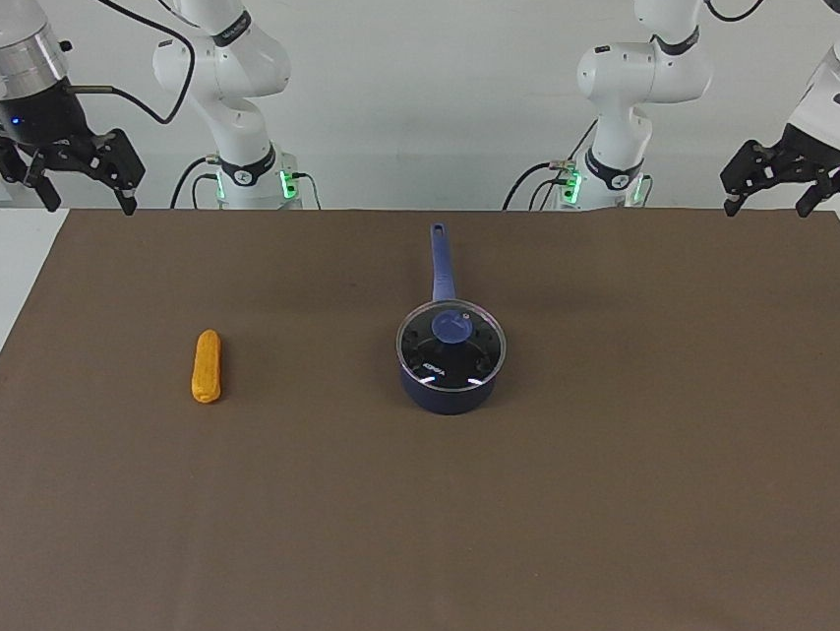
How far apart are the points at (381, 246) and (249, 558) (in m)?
0.611
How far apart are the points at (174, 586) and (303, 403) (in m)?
0.313
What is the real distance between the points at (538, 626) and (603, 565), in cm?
12.6
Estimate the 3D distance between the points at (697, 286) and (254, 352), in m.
0.816
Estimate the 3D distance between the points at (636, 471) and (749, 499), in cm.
16.2
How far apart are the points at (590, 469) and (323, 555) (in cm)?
41.5
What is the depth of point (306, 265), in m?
1.152
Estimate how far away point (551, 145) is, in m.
1.905
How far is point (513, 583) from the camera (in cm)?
82.2
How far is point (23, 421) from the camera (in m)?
0.948
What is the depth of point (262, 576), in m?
0.822
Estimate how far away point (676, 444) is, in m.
0.941
